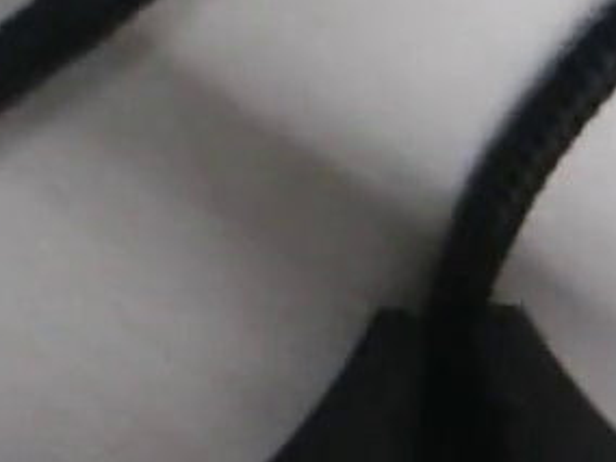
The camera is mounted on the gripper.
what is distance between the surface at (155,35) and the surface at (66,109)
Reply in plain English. The actual distance between the surface at (155,35) and the surface at (66,109) is close to 0.012 metres.
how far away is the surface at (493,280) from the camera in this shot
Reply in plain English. The range from the camera to the surface at (493,280) is 0.118 metres.
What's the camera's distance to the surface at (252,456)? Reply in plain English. The distance from the camera to the surface at (252,456) is 0.127 metres.
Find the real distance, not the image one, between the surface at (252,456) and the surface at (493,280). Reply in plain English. The Euclidean distance from the surface at (252,456) to the surface at (493,280) measures 0.035 metres.
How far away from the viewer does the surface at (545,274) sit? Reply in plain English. The camera sees the surface at (545,274) at a depth of 0.121 metres.
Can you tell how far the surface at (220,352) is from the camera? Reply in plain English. The camera sees the surface at (220,352) at a depth of 0.123 metres.
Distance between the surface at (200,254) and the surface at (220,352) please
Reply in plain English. The estimated distance from the surface at (220,352) to the surface at (200,254) is 0.012 metres.
